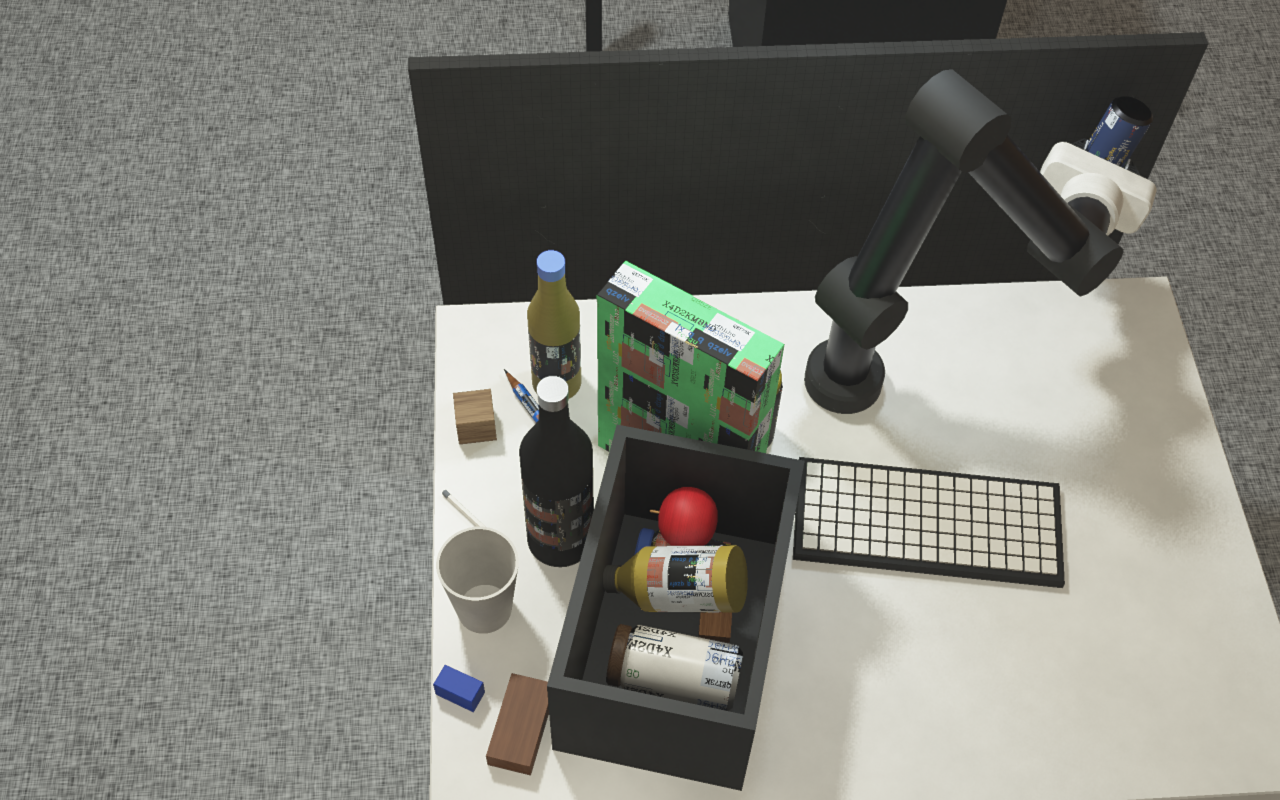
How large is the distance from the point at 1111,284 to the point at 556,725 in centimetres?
92.7

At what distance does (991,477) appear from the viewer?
1.732 m

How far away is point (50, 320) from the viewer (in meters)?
2.715

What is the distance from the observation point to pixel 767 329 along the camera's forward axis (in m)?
1.860

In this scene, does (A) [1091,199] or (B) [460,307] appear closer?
(A) [1091,199]

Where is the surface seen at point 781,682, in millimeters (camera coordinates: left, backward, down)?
(-151, -1604, 302)

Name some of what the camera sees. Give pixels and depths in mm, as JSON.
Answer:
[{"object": "bottle", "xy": [554, 326], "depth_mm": 1673}, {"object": "block", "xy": [459, 688], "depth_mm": 1562}]

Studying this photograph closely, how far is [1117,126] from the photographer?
5.886 ft

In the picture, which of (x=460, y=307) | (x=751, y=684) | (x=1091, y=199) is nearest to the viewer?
(x=751, y=684)

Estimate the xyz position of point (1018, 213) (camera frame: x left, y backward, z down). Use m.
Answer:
(-0.404, -1.602, -0.199)

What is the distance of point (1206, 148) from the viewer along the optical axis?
3001 mm

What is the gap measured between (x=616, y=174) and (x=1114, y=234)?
0.714 meters

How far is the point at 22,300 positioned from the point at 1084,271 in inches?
76.60

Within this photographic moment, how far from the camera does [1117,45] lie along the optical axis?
70.46 inches

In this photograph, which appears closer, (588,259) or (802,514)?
(802,514)

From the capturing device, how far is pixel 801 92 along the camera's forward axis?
181.8 cm

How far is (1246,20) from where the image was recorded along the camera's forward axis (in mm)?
3207

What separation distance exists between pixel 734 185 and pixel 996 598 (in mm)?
638
